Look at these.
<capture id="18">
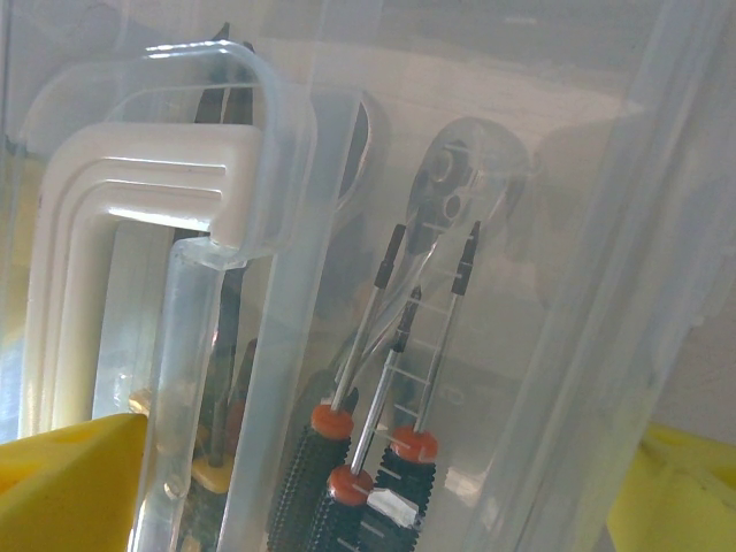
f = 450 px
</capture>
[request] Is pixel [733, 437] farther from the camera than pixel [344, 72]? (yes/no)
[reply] No.
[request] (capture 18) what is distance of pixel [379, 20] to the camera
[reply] About 18.6 centimetres.
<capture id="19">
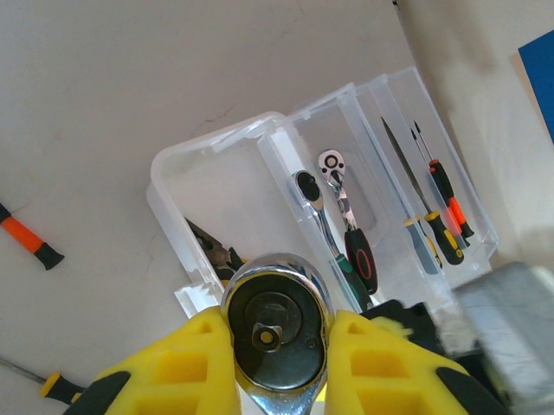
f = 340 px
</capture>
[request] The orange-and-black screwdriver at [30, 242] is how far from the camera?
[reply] About 25.8 centimetres.
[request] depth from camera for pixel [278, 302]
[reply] About 8.7 centimetres.
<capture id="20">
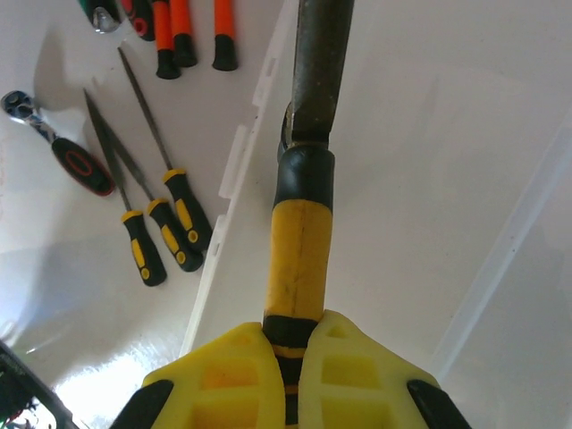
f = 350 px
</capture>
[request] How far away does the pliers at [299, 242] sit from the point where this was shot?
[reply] About 8.2 centimetres.
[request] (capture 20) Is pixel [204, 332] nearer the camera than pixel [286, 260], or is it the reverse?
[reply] Pixel [286, 260].
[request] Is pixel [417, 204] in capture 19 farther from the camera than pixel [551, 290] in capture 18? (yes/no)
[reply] Yes.
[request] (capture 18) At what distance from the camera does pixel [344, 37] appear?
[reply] About 19.5 centimetres.
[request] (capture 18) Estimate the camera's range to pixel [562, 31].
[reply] About 15.7 centimetres.
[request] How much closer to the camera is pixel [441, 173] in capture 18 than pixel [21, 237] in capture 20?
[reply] 19.0 centimetres.
